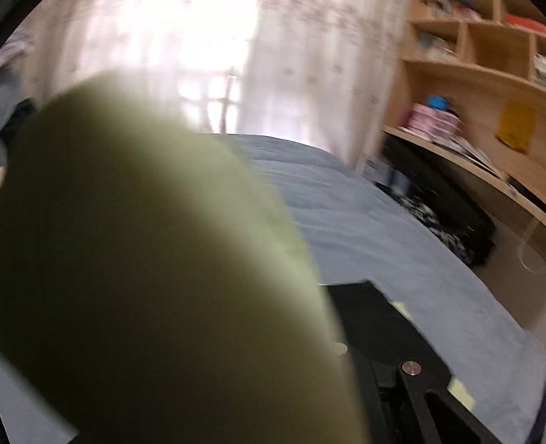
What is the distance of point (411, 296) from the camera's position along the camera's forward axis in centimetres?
40.3

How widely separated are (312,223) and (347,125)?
3.130 feet

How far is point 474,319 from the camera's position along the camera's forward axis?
349mm

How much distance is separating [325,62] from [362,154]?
0.627 metres

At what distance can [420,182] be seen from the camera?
99.0cm

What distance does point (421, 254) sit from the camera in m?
0.551

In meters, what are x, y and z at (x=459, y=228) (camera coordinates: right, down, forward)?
(0.825, 0.012, 0.816)

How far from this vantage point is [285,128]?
1324mm

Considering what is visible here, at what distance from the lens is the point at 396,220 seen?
69.9 cm

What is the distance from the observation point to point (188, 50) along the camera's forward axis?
0.965 metres

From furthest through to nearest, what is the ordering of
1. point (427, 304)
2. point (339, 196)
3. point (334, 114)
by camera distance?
1. point (334, 114)
2. point (339, 196)
3. point (427, 304)

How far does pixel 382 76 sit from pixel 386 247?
1.174m

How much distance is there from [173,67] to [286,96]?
65.5 cm

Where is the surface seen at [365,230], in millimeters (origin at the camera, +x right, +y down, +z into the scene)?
(246, 20, 604)

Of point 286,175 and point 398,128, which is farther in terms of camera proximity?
point 398,128

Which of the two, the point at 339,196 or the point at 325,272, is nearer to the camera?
the point at 325,272

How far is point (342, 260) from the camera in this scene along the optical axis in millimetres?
474

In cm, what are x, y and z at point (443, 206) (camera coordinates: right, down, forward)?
(78.1, -8.4, 88.7)

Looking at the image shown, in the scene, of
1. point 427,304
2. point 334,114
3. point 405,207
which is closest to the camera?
point 427,304

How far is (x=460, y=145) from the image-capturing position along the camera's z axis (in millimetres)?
791

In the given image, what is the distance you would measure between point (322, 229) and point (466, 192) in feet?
2.971

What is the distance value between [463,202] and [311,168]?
0.705 metres

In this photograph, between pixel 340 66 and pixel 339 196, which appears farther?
pixel 340 66
